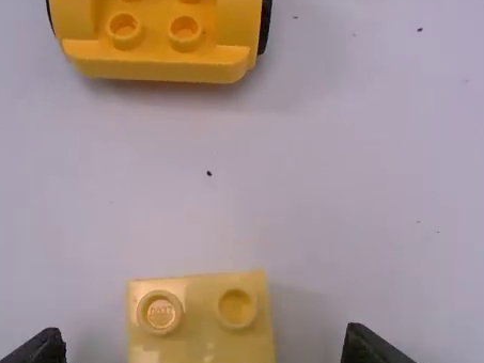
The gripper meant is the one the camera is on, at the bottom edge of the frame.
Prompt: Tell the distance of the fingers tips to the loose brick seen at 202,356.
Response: 7 mm

